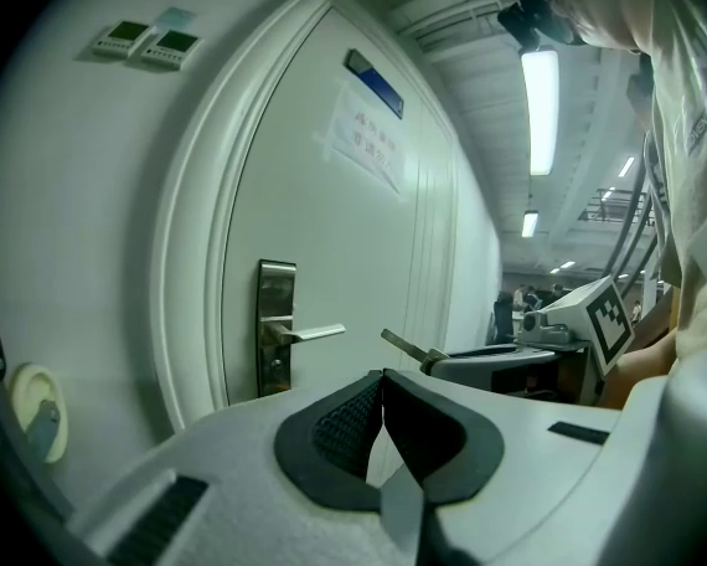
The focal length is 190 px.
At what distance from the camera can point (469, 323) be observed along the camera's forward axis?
1.489m

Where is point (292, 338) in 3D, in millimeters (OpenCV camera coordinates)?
(-105, 94, 309)

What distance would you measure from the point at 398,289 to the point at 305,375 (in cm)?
39.3

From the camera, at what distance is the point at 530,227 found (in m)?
2.069

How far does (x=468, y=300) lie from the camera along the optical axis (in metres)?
1.356

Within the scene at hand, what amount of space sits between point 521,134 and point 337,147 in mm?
1923

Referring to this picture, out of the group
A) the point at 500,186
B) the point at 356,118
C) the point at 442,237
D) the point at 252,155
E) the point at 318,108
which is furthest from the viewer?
the point at 500,186

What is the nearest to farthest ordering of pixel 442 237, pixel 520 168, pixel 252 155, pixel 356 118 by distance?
pixel 252 155 → pixel 356 118 → pixel 442 237 → pixel 520 168

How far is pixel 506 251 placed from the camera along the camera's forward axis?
10.270 ft

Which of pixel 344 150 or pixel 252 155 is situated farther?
pixel 344 150

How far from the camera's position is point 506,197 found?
2003 millimetres

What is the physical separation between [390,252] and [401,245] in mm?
68

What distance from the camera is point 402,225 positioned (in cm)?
60.4

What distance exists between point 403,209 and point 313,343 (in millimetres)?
510

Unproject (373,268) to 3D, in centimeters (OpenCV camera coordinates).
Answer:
(5.8, -4.1, 53.0)

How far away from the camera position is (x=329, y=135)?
1.227 ft

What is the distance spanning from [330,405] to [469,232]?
1550mm

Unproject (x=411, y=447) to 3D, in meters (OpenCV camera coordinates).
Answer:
(0.026, 0.081, 0.072)

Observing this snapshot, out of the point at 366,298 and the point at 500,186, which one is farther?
the point at 500,186

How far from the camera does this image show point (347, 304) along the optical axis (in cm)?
47.3

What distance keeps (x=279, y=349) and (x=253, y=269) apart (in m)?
0.157

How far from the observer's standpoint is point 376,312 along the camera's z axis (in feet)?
1.820
